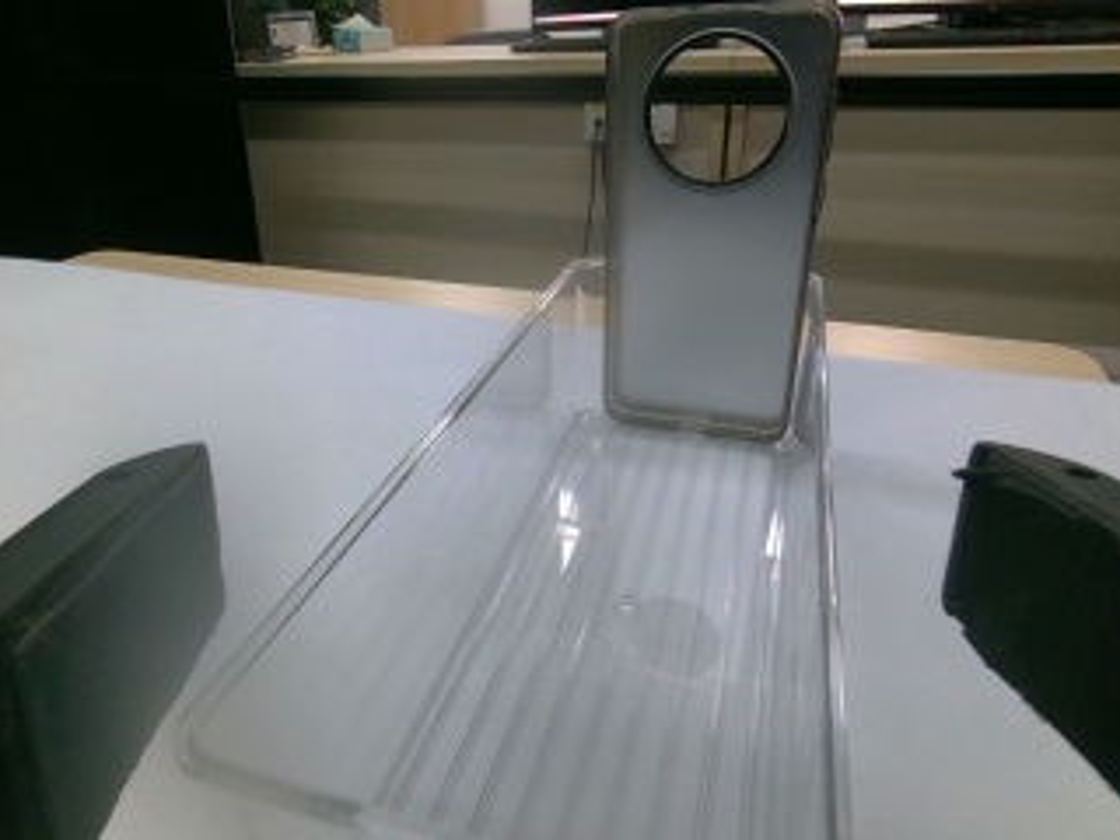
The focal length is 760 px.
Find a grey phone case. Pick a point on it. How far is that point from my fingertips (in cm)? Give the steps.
Where the fingertips would meet: at (573, 476), depth ≈ 11.2 cm
Grey phone case: at (719, 218), depth ≈ 28.8 cm
Forward = object depth − fingertip depth = 28.8 − 11.2 = 17.6 cm
Right of the fingertips ≈ 7.0 cm
Down from the fingertips ≈ -8.5 cm
Total distance = √(forward² + right² + down²) = √(17.6² + 7.0² + (-8.5)²) = 20.8 cm
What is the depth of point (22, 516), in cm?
29.8
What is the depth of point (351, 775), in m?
0.185
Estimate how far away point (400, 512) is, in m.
0.186
